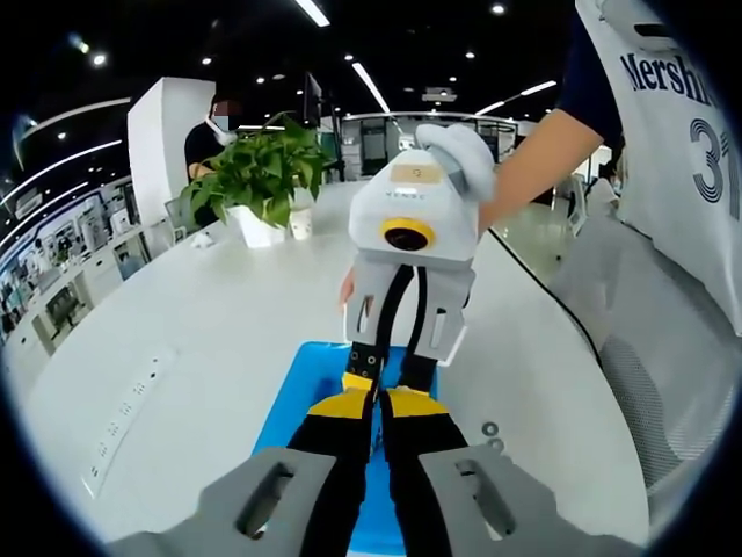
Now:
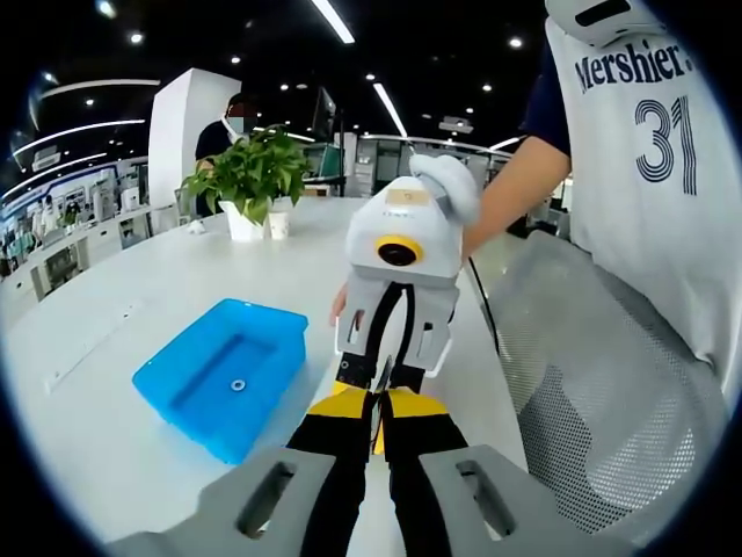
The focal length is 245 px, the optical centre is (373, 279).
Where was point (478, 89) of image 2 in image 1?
[460, 57]
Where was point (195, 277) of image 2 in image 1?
[224, 305]
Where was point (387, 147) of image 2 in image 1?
[371, 126]
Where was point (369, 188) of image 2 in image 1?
[359, 169]
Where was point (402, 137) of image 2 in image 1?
[385, 113]
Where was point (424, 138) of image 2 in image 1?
[408, 112]
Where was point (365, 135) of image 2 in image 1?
[347, 116]
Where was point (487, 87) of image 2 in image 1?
[470, 54]
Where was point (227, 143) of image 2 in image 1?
[216, 144]
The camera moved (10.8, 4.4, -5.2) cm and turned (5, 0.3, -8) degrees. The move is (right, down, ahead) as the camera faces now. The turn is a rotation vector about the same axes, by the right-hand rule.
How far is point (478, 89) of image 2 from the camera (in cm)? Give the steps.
In image 1: (460, 57)
Lens distortion: too large to triangulate
Depth ≈ 274.2 cm
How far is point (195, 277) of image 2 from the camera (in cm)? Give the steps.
In image 1: (224, 305)
Lens distortion: too large to triangulate
Depth ≈ 41.7 cm
